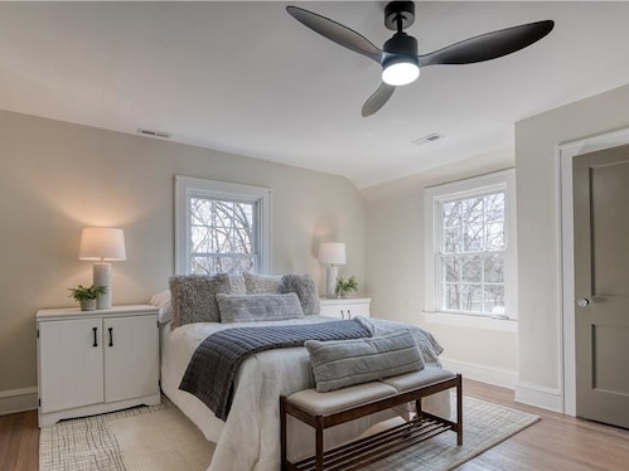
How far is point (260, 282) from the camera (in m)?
3.827
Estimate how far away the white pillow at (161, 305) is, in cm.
350.2
